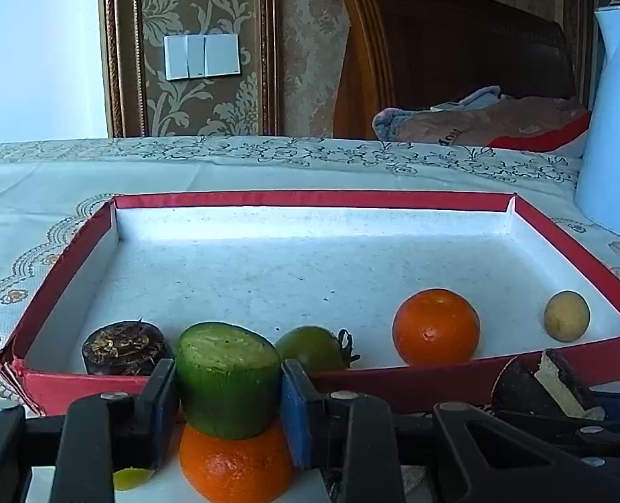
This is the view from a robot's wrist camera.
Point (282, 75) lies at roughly 117.9cm from the camera.
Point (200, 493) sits 16.6cm from the camera.
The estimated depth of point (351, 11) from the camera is 117.4cm.
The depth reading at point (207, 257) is 33.4cm.
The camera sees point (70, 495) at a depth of 6.0cm.
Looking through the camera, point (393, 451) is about 8.0cm away.
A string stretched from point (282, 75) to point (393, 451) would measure 119.5cm.
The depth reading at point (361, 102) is 124.8cm.
